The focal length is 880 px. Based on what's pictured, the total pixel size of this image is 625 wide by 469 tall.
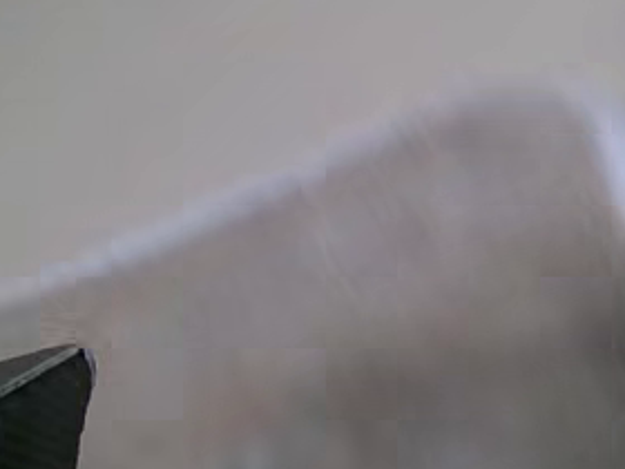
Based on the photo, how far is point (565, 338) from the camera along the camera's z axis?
5.59 inches

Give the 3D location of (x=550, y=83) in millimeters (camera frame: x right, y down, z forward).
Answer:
(48, -30, 181)

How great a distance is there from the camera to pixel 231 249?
21.0 centimetres

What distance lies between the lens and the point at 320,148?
21.4 centimetres

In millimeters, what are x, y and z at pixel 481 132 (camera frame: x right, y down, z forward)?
(34, -20, 180)

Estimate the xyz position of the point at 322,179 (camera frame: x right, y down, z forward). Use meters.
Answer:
(0.002, -0.012, 0.203)

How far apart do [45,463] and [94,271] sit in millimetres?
162

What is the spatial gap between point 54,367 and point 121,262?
147 mm

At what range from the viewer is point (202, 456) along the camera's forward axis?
176 mm

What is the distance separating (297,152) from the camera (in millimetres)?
219

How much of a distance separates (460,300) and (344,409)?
0.095 ft

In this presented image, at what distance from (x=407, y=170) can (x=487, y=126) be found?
0.019 meters

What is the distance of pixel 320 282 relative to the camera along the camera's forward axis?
185mm

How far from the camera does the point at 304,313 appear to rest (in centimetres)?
18.2

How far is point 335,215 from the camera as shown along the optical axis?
19.3cm

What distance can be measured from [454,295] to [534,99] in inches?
1.77

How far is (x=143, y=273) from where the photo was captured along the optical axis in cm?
22.6
